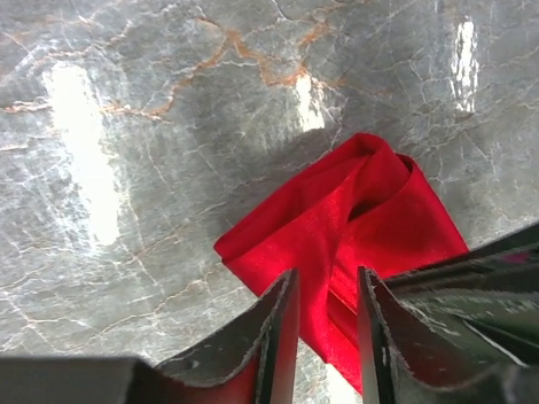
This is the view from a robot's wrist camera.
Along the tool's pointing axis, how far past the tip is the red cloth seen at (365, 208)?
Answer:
0.034m
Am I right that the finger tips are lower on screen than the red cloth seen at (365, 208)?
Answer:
yes
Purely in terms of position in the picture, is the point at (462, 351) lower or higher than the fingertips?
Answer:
lower
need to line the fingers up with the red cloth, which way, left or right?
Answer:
right
